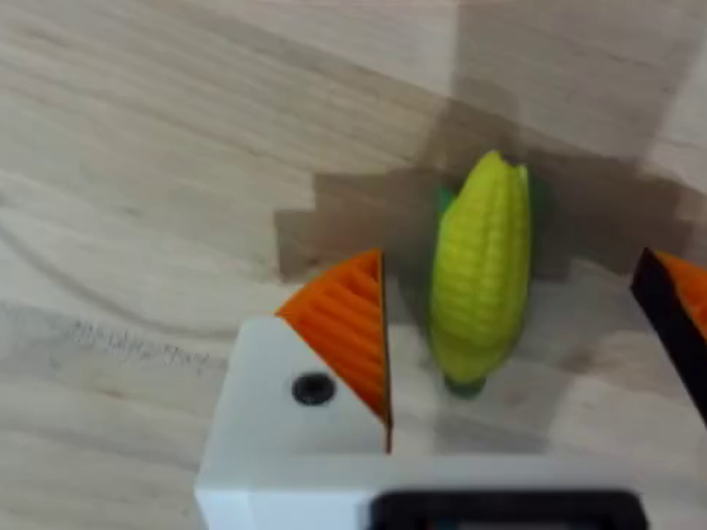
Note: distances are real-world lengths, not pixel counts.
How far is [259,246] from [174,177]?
0.039 metres

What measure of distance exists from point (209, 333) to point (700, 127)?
0.199 meters

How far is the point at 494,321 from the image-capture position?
0.171 meters

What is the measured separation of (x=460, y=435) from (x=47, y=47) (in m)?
0.225

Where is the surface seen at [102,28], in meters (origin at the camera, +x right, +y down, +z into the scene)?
(-0.076, -0.071, 0.167)

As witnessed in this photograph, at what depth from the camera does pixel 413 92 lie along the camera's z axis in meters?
0.171

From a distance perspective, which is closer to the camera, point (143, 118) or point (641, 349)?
point (143, 118)

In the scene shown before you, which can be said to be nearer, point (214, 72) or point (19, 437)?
point (214, 72)

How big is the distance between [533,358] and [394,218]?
0.091 m

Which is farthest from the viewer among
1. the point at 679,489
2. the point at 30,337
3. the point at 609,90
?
the point at 679,489

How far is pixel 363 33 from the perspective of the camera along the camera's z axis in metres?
0.163

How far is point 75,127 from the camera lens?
0.605ft

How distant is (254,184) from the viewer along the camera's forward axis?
191mm

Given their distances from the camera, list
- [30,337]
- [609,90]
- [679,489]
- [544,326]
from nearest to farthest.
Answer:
1. [609,90]
2. [544,326]
3. [30,337]
4. [679,489]

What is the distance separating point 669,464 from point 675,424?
30 mm

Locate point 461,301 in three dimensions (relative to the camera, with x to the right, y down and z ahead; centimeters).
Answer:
(3.5, 1.2, 16.9)

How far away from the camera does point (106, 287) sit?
0.723ft

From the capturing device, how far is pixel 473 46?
0.163m

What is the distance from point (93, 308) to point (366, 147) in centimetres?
13.3

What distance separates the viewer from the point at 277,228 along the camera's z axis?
19.9 centimetres

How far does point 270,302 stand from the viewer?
0.718ft

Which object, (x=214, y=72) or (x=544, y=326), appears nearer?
(x=214, y=72)

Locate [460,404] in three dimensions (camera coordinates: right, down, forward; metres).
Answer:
(0.049, 0.064, 0.244)
